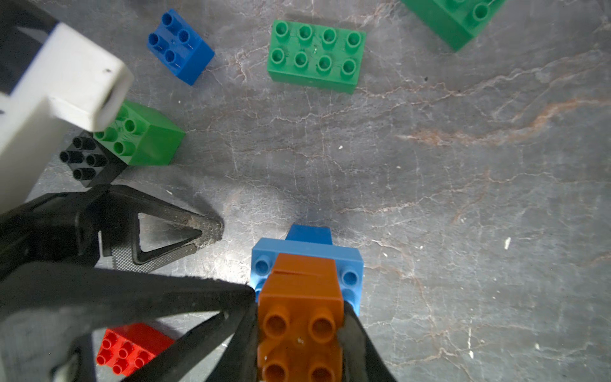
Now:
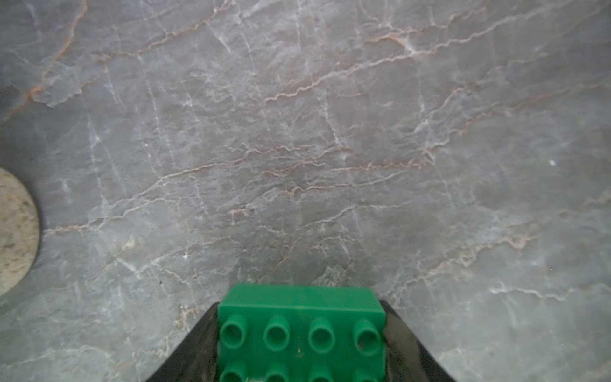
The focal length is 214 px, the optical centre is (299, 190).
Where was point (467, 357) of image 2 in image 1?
[493, 30]
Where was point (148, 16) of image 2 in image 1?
out of view
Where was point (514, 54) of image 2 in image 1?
out of view
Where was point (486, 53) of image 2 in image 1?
out of view
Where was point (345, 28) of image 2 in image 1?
out of view
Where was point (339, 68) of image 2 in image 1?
out of view
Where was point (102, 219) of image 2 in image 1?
out of view
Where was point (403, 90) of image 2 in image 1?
out of view
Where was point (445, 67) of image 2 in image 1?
out of view
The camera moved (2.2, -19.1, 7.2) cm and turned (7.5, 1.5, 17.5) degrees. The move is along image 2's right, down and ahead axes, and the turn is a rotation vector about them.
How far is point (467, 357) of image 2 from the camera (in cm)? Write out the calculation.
In image 1: (493, 30)
Lens distortion: small, but non-square pixels can throw off triangulation
Estimated depth: about 9.6 cm
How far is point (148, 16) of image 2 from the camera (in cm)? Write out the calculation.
In image 1: out of view, so can't triangulate
Estimated depth: about 10.4 cm
